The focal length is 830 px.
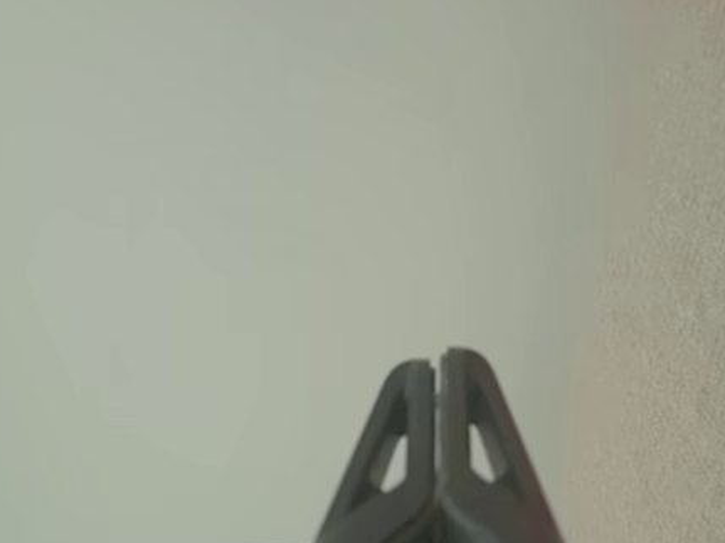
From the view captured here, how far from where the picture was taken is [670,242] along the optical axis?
0.313 m

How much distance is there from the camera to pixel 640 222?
13.60 inches

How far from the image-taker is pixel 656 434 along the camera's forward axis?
326mm

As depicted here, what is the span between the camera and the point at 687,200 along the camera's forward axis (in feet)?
0.988

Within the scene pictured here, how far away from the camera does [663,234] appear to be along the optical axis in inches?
12.60

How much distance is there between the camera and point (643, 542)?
1.122ft

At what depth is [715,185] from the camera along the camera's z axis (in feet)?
0.906
